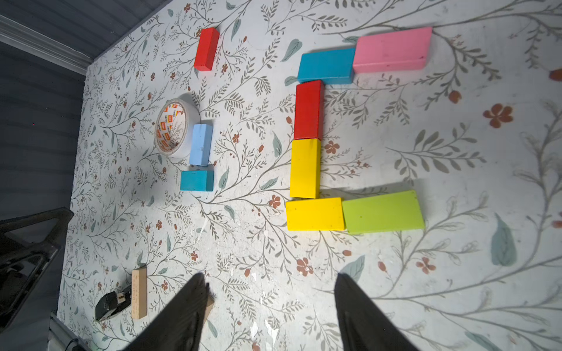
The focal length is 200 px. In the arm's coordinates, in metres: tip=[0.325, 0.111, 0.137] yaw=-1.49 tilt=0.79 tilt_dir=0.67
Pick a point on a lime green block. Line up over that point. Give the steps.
Lime green block: at (383, 212)
Where the gripper would land: (334, 243)
Error right in the image ≈ 0.048 m
Error up in the image ≈ 0.031 m
Image right, in the arm's axes = (cos(yaw), sin(yaw)) = (cos(-1.49), sin(-1.49)) = (0.081, -0.997)
Image up, in the arm's axes = (-sin(yaw), cos(yaw)) = (0.997, 0.081)
Move = error right · image right + error up · image up = 0.048 · (0.081, -0.997) + 0.031 · (0.997, 0.081) = (0.035, -0.045) m
New position = tip + move = (0.325, 0.111) + (0.035, -0.045) = (0.360, 0.066) m
Distance to move = √(0.035² + (-0.045)²) = 0.057 m
Lined up to begin with (within 0.02 m)? 0.057 ≥ 0.02, so no
